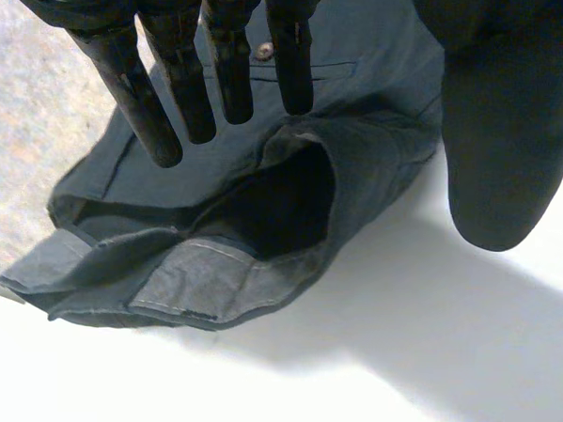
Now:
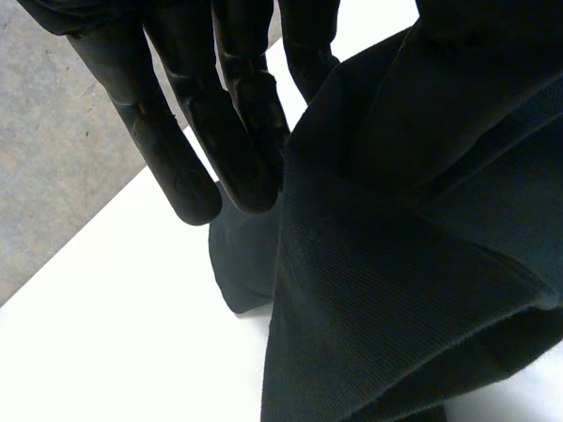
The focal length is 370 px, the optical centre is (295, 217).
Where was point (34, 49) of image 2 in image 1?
[34, 59]
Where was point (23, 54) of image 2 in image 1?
[26, 65]
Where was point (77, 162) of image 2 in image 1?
[83, 150]
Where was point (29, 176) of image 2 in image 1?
[46, 166]
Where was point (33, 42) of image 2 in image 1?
[32, 53]
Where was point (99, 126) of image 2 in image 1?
[97, 118]
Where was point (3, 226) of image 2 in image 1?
[32, 210]
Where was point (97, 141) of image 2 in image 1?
[97, 131]
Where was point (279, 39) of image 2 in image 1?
hidden
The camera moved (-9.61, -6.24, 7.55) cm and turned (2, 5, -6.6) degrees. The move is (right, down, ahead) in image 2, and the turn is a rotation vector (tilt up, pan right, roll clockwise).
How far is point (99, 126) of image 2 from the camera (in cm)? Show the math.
Match in image 1: (97, 118)
Lens distortion: small
Corrected for the turn = (97, 118) rotated by (-2, -5, 6.6) degrees = (68, 102)
Shift in x = 68 − 99 = -31 px
Pixels from centre = 68 − 295 = -227 px
Depth = (focal length × move right − pixels from centre × move ahead) ÷ shift = (370 × (-9.61) − (-227) × 7.55) ÷ (-31) = (-3555.7 − (-1713.85)) ÷ (-31) = -1841.85 ÷ (-31) = 59.4 cm
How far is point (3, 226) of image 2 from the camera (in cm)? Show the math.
Match in image 1: (32, 210)
Lens distortion: small
Corrected for the turn = (32, 210) rotated by (-2, -5, 6.6) degrees = (-17, 189)
Shift in y = 189 − 226 = -37 px
Pixels from centre = 189 − 217 = -28 px
Depth = (focal length × move down − pixels from centre × move ahead) ÷ shift = (370 × (-6.24) − (-28) × 7.55) ÷ (-37) = (-2308.8 − (-211.4)) ÷ (-37) = -2097.4 ÷ (-37) = 56.7 cm
